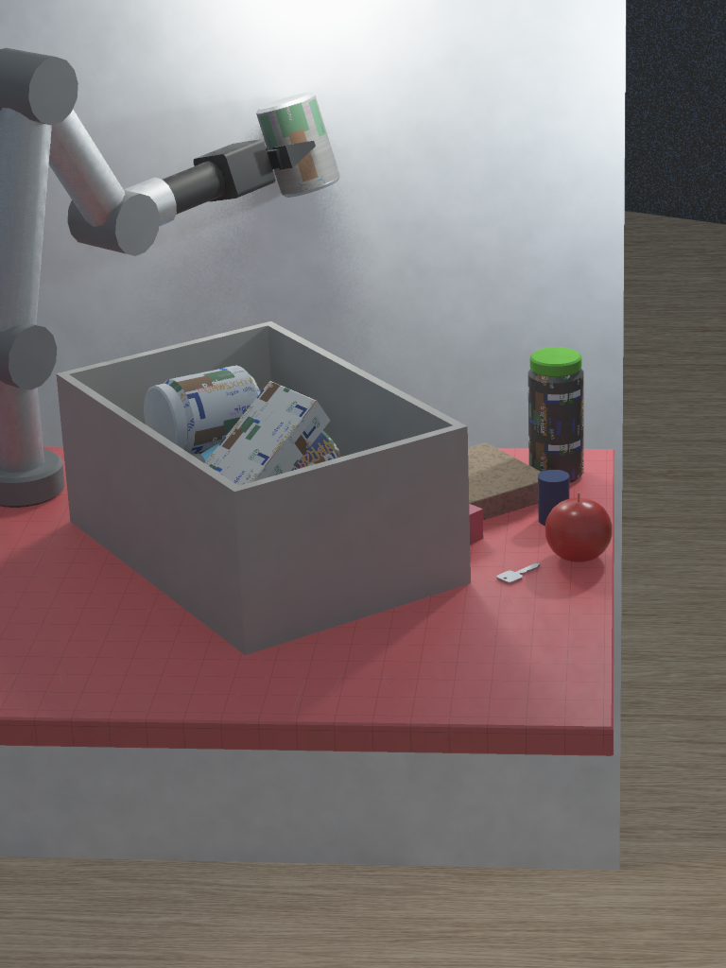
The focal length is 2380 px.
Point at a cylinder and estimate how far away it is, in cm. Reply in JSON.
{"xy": [551, 492], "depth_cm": 248.5}
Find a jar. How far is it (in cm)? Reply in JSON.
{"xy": [556, 411], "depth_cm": 255.8}
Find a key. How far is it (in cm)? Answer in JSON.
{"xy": [515, 576], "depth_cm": 238.9}
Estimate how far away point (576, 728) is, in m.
2.115
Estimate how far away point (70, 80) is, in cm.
249.7
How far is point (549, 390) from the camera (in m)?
2.550
